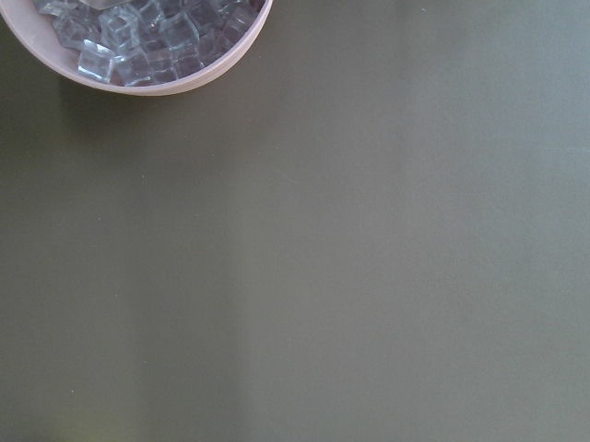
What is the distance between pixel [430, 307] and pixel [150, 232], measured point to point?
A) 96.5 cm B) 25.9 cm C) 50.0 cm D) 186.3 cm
B) 25.9 cm
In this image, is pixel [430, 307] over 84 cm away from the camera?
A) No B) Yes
A) No
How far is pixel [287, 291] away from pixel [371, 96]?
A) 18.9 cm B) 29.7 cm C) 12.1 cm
A) 18.9 cm
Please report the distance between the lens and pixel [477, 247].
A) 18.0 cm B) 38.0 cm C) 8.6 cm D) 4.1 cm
B) 38.0 cm
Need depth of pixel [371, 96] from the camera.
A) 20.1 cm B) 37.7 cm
B) 37.7 cm
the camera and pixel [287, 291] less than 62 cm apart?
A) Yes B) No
A) Yes
